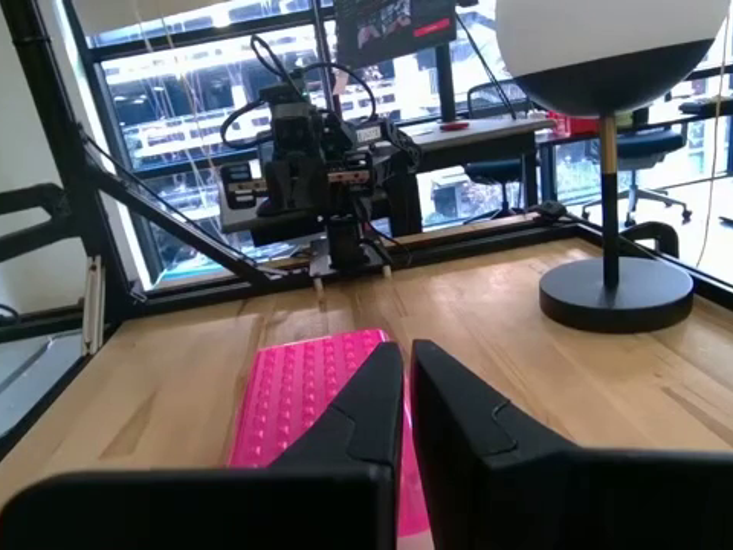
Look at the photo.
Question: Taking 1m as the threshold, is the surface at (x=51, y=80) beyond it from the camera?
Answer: no

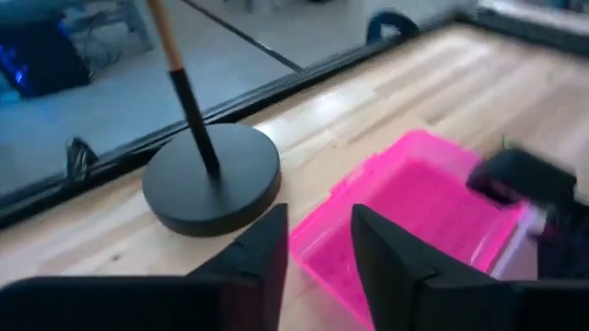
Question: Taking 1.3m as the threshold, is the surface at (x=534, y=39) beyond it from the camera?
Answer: no

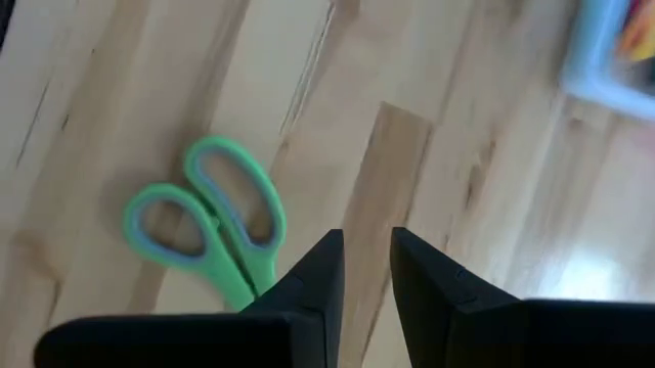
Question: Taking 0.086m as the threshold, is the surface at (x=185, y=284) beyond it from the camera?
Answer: yes

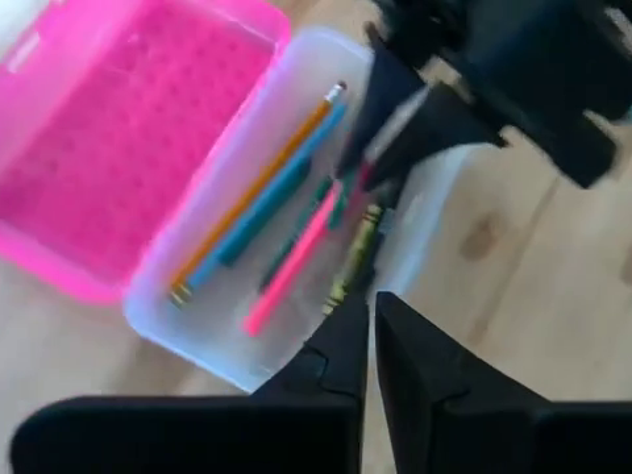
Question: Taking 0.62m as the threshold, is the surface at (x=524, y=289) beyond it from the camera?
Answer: no

